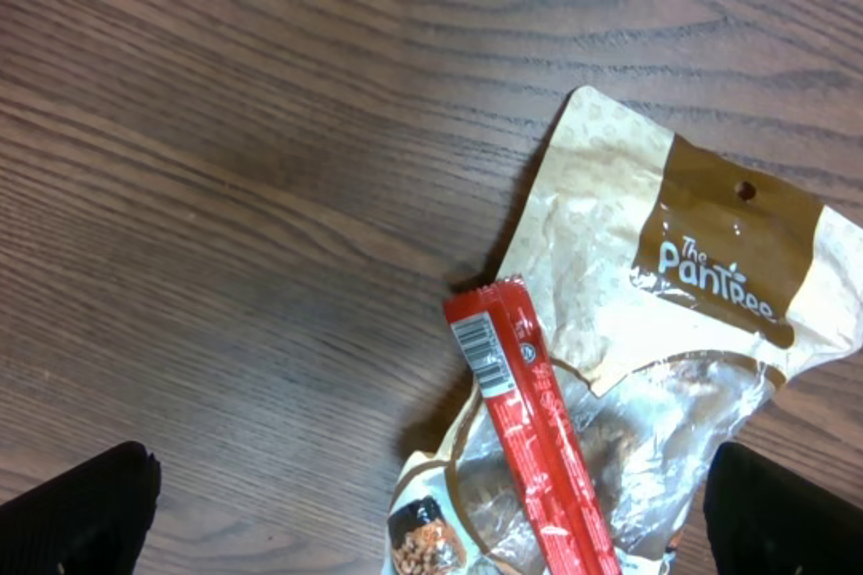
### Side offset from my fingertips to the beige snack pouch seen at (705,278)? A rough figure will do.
Right by 11 cm

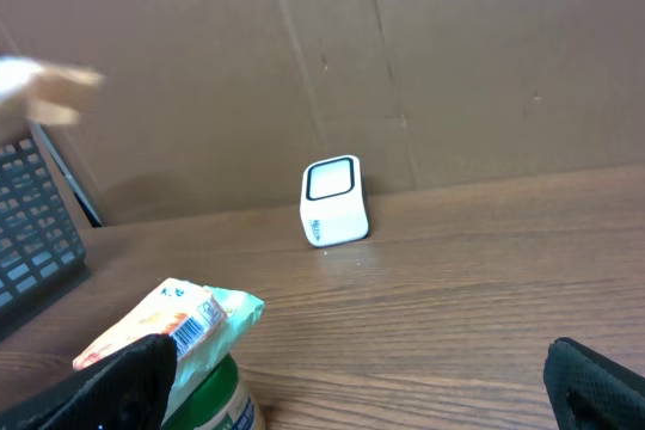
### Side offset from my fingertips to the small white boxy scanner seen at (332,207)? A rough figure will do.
Left by 4 cm

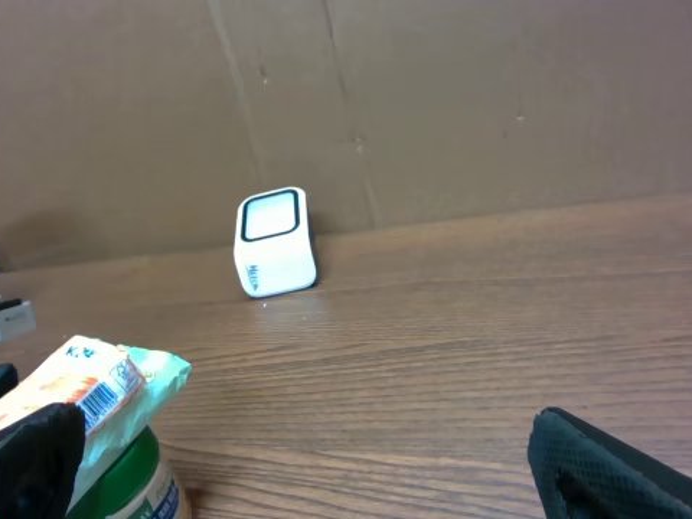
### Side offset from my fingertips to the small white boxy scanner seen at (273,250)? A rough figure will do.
Left by 4 cm

